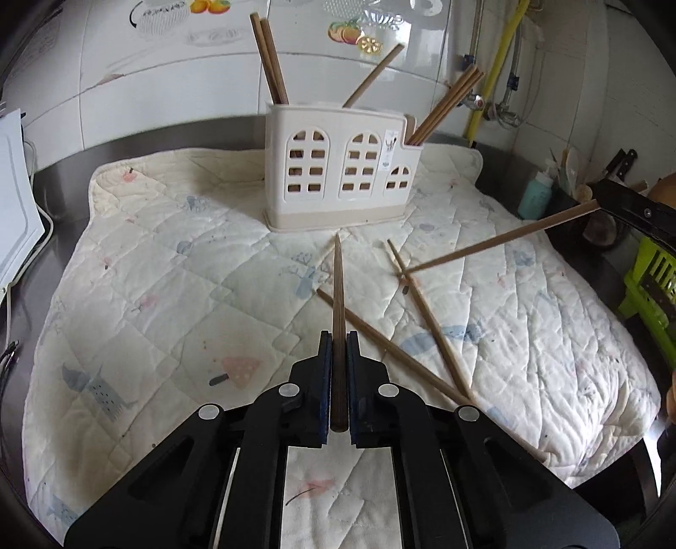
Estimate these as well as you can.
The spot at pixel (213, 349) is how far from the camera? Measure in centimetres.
16.5
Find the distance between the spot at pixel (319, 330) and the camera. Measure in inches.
7.6
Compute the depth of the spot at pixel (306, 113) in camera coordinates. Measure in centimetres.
21.2
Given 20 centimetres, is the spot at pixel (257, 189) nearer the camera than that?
No.
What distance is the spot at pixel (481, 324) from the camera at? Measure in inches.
8.6
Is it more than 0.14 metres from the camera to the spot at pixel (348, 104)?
Yes.
